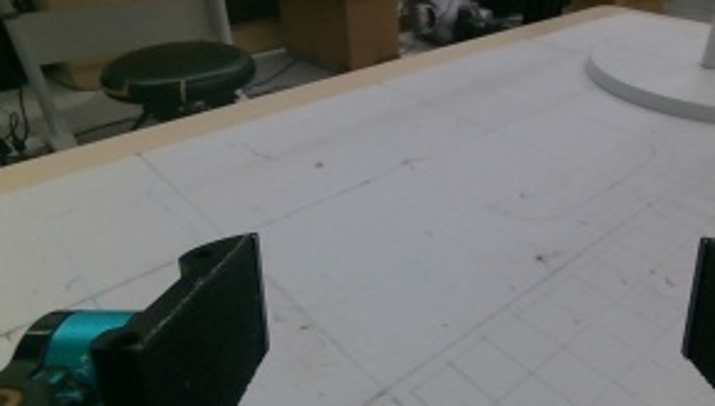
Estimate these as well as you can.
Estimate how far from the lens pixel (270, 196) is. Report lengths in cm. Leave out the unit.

32.0

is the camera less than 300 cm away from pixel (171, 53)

Yes

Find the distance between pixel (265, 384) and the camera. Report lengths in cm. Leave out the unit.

20.2

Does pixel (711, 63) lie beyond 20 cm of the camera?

Yes

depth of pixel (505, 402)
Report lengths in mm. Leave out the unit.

185

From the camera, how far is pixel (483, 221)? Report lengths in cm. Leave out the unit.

28.3

